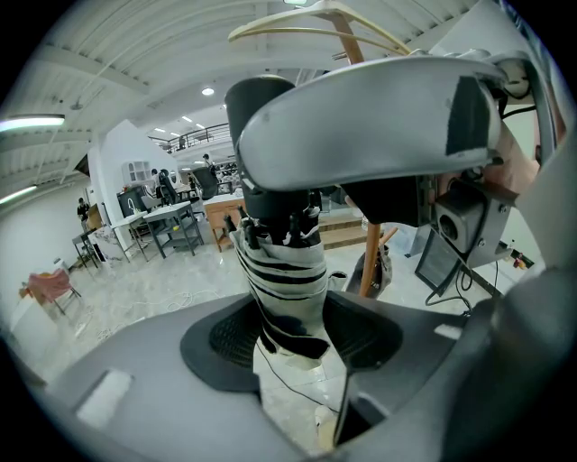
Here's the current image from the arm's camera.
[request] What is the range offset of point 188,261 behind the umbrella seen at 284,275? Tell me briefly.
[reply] 5.3 feet, approximately.
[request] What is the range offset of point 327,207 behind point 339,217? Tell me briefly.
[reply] 1.2 feet, approximately.
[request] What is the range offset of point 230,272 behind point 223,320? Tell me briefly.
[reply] 4.6 feet, approximately.
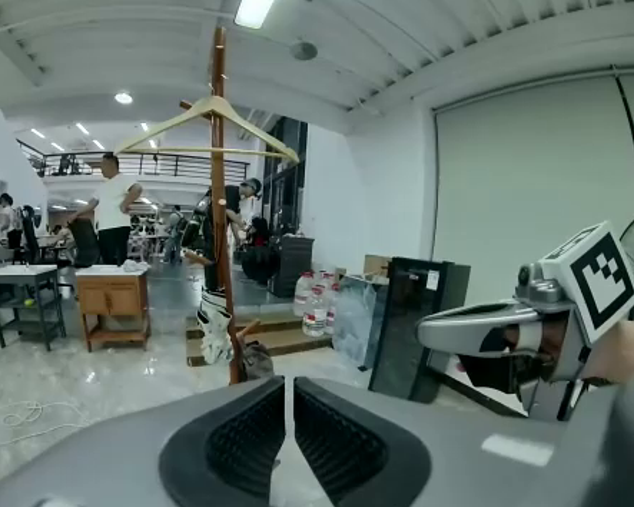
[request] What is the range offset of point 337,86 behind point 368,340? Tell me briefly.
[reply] 1.4 feet, approximately.
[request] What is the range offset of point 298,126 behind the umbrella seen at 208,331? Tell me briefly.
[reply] 13.1 feet, approximately.
